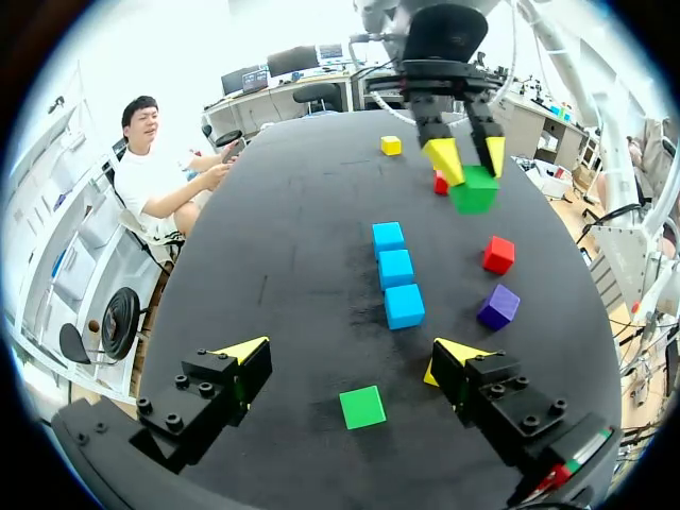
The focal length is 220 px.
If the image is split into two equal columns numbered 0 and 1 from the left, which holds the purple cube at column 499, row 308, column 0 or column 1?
column 1
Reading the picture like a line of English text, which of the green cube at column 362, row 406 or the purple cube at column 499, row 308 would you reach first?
the green cube
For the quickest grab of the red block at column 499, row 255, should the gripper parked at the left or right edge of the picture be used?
right
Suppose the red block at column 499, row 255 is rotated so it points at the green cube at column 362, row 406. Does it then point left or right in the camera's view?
left
